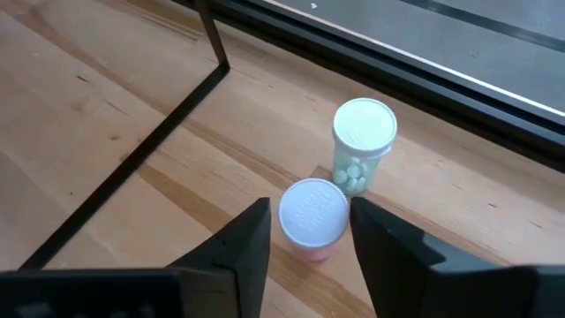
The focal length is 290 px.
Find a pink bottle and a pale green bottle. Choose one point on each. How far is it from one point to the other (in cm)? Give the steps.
Pink bottle: at (313, 231), depth ≈ 10.6 cm
Pale green bottle: at (361, 145), depth ≈ 11.4 cm
Difference across the image ≈ 3.8 cm
Depth difference = 11.4 − 10.6 = 0.8 cm
Straight-line distance = √(difference across the image² + depth difference²) = √(3.8² + 0.8²) = 3.9 cm
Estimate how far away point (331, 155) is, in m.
0.18
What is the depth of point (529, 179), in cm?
16.2
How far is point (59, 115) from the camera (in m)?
0.21
